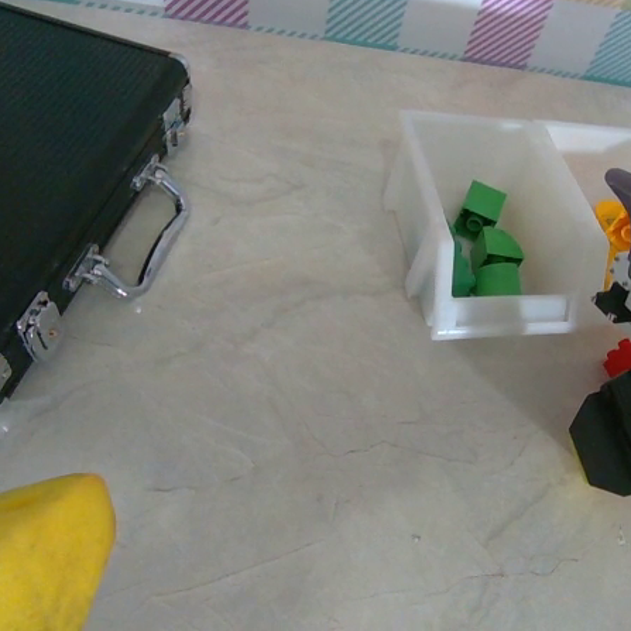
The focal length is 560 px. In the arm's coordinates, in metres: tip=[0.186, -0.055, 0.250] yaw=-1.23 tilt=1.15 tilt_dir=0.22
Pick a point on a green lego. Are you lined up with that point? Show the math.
Green lego: pixel (482, 208)
Going straight down, the gripper lands: below the picture
Error right in the picture ~ 0.132 m
Error up in the picture ~ 0.311 m
Picture right, in the arm's axes = (cos(yaw), sin(yaw)) = (cos(-1.23), sin(-1.23)) = (0.334, -0.942)
Picture up, in the arm's axes = (-sin(yaw), cos(yaw)) = (0.942, 0.334)
Move = error right * picture right + error up * picture up = 0.132 * (0.334, -0.942) + 0.311 * (0.942, 0.334) = (0.337, -0.020) m
Target = tip + move = (0.186, -0.055) + (0.337, -0.020) = (0.523, -0.075) m
Distance to move = sqrt(0.337**2 + (-0.020)**2) = 0.338 m
Lined up (within 0.02 m)? 0.338 >= 0.02, so no
